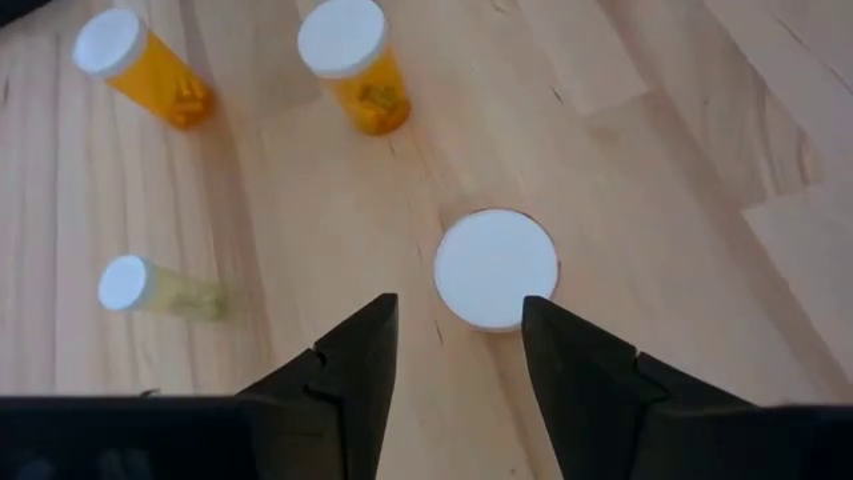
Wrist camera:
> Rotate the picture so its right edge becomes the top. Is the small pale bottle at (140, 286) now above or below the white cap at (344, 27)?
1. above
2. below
2
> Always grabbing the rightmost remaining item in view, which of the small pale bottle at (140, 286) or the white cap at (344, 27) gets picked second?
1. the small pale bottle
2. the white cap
1
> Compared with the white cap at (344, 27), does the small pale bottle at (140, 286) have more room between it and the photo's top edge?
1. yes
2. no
1
